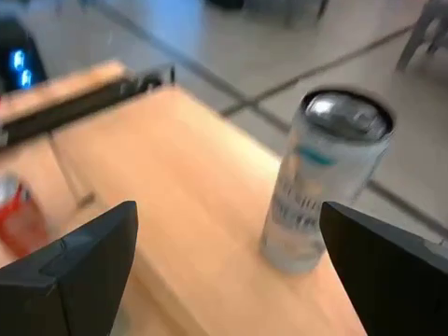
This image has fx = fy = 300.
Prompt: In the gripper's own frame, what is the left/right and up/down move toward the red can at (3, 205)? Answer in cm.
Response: 24.7 cm left; 10.9 cm down

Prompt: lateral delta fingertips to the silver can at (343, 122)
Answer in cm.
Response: 6.9 cm right

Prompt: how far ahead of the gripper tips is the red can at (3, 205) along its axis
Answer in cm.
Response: 21.1 cm

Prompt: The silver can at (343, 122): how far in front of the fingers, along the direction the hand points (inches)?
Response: 3.2 in

